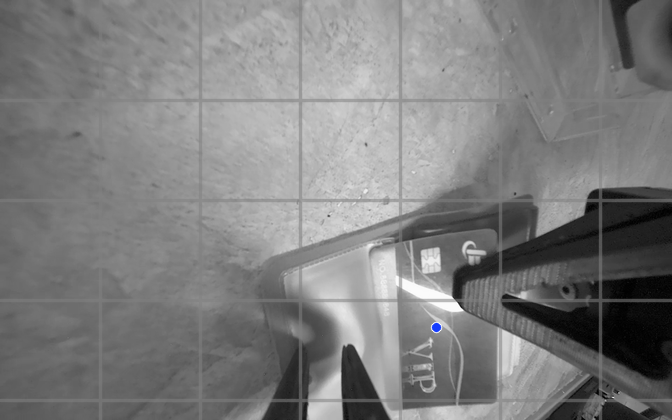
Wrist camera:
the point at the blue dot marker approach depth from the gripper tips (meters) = 0.015
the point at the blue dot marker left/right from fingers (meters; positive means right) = 0.054
